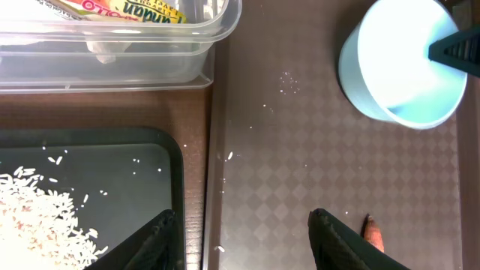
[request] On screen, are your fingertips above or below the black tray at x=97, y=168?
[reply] In the picture, the fingertips are below the black tray at x=97, y=168.
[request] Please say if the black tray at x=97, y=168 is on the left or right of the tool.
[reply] Looks like left.
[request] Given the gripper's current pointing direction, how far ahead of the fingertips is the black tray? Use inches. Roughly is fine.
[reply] The black tray: 4 in.
